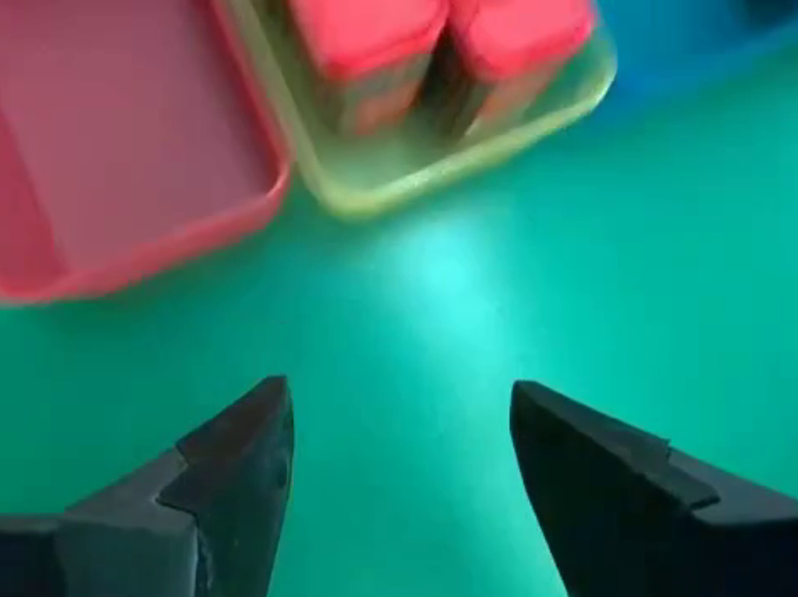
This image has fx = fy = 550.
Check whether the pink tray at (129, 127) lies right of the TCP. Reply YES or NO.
NO.
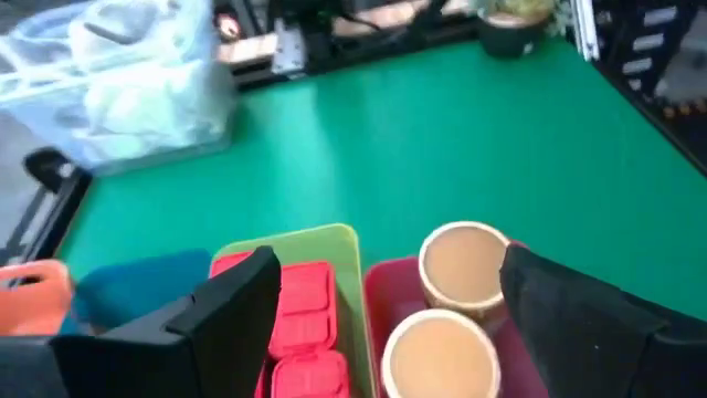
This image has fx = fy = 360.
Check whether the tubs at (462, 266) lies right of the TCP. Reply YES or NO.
YES.
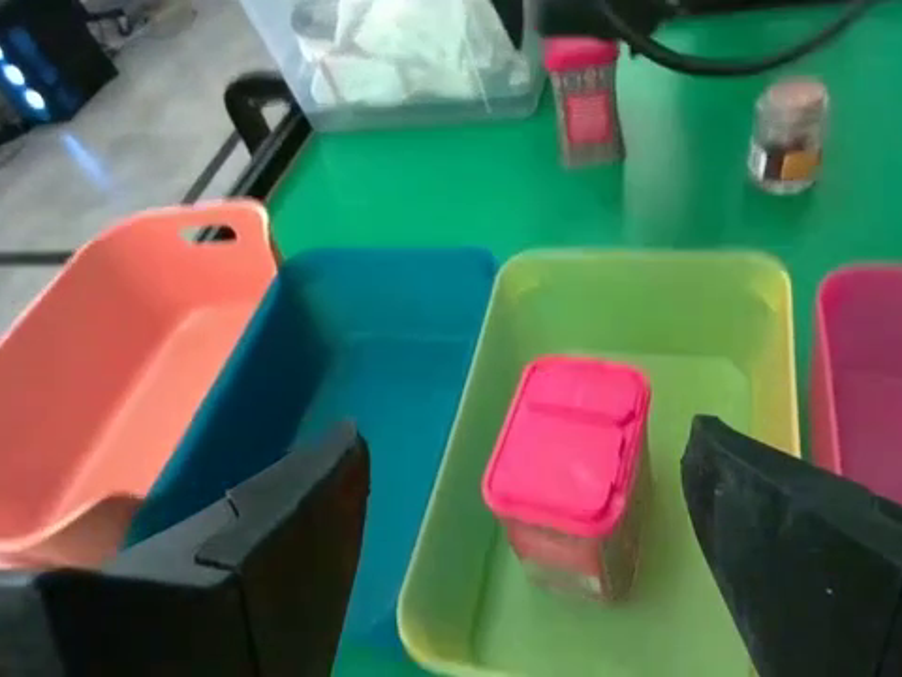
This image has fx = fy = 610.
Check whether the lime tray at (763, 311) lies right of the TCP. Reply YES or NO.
YES.
